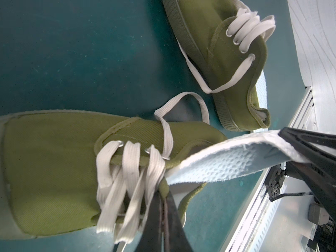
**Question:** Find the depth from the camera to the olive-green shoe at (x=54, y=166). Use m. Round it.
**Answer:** 0.10m.

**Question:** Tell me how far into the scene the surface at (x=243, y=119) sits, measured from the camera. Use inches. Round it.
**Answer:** 9in.

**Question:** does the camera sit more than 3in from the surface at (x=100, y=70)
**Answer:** Yes.

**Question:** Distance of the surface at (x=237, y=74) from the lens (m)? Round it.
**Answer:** 0.17m.

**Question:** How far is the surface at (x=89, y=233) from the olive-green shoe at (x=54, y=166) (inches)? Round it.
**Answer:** 4in.

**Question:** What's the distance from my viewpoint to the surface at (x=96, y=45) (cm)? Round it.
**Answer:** 14cm.

